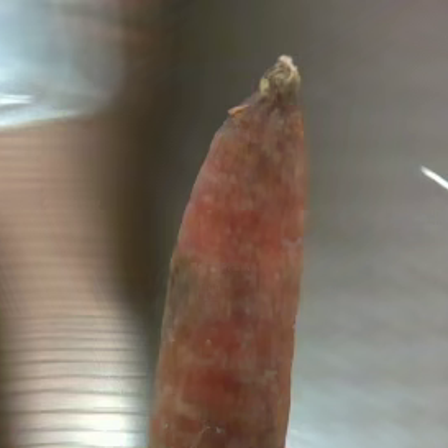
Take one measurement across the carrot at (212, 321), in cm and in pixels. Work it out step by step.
Physical size ≈ 1.9 cm
Endpoints: (165, 317), (294, 330)
Apparent size = √((294 - 165)² + (330 - 317)²) = 130 px
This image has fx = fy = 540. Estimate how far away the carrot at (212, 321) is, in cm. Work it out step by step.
Depth = focal length × physical size / apparent size = 540 × 1.9 / 130 = 7.9 cm
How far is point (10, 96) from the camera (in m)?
0.195
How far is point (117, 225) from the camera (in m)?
0.201
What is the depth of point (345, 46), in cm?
19.8
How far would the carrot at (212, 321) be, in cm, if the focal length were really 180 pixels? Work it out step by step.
Depth = focal length × physical size / apparent size = 180 × 1.9 / 130 = 2.6 cm
